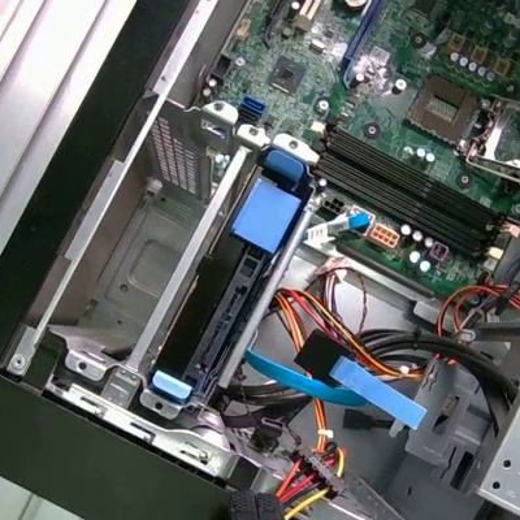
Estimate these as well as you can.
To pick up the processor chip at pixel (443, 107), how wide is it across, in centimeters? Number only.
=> 4.1
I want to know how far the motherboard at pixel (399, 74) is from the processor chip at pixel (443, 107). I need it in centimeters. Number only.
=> 3.9
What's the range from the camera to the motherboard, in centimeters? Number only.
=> 36.5
